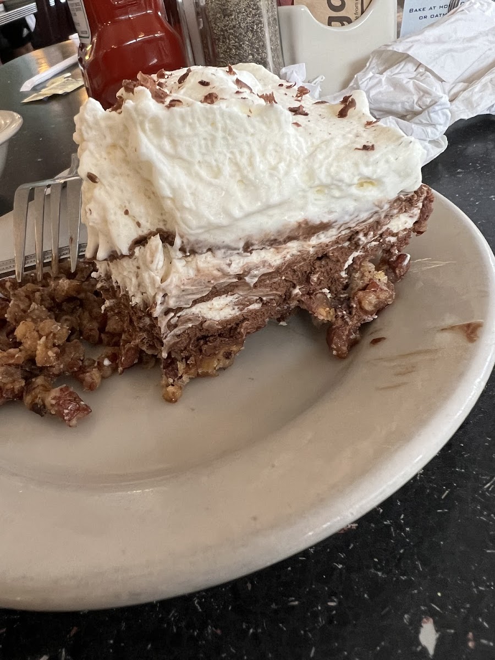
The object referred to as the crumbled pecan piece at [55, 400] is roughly 1.9 cm long.
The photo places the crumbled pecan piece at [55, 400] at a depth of 18.8 cm.
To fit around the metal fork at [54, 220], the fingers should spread 2.4 cm.
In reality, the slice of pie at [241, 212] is 9.5 cm wide.
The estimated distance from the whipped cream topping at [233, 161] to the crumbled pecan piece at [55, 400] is 8.0 cm.
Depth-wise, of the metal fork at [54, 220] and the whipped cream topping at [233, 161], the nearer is the whipped cream topping.
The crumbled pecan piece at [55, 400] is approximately 1.1 cm in width.
